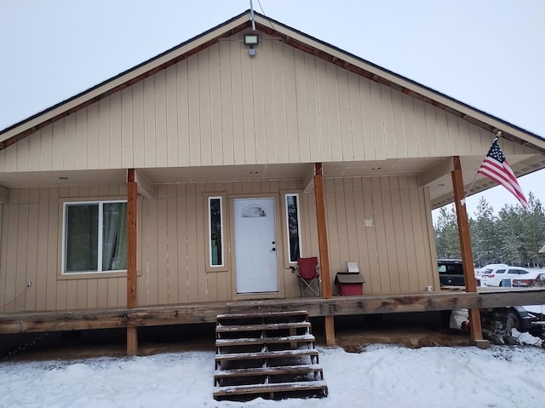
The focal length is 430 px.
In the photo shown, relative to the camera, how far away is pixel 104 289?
316 inches

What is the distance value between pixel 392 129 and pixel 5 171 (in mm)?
6081

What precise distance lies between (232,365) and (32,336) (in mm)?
4156

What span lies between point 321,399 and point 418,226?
4809mm

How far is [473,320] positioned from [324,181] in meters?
3.59

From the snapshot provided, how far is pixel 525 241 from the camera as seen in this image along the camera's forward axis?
154 feet

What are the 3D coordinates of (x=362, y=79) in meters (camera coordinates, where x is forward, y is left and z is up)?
(7.20, -1.49, 2.06)

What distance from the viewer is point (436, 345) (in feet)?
21.8

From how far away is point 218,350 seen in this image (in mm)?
5582

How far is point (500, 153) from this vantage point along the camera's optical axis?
6.70 metres

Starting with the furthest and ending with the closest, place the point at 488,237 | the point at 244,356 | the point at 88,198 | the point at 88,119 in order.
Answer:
the point at 488,237, the point at 88,198, the point at 88,119, the point at 244,356

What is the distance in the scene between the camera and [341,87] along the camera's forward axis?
718 cm

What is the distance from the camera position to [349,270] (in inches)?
327

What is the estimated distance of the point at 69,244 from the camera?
26.7 ft

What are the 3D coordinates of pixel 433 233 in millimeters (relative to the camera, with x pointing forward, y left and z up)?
(8500, -3145, -584)

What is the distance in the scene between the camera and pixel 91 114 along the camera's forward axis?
6.80 metres

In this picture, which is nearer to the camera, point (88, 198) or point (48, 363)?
point (48, 363)

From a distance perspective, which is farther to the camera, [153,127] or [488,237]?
[488,237]

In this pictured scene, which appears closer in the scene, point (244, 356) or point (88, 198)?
point (244, 356)

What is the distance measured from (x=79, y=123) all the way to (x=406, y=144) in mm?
5213

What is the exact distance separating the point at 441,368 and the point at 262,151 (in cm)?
399

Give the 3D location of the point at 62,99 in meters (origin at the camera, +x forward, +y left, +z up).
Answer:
(6.54, 3.16, 1.58)

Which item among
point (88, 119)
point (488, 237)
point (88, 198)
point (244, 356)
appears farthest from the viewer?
point (488, 237)
